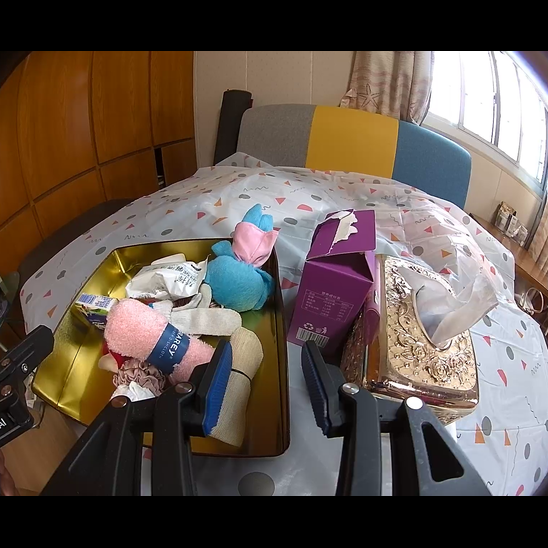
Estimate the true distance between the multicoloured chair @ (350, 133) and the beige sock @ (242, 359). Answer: 973 mm
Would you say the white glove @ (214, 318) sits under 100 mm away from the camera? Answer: no
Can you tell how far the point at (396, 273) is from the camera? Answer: 200 mm
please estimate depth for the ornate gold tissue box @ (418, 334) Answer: 139 mm
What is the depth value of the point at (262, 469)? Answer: 136 mm
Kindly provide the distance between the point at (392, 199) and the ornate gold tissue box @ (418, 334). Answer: 682 mm
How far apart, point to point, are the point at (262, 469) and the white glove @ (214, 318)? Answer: 157 mm
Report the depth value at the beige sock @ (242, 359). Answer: 182 mm
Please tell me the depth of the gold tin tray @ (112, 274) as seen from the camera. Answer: 306 mm
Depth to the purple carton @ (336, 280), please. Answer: 176 mm
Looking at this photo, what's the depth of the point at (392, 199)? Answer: 666 mm
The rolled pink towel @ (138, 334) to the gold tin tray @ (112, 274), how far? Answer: 223 mm
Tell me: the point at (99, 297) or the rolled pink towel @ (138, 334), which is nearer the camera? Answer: the rolled pink towel @ (138, 334)
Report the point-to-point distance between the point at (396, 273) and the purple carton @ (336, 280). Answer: 77 mm
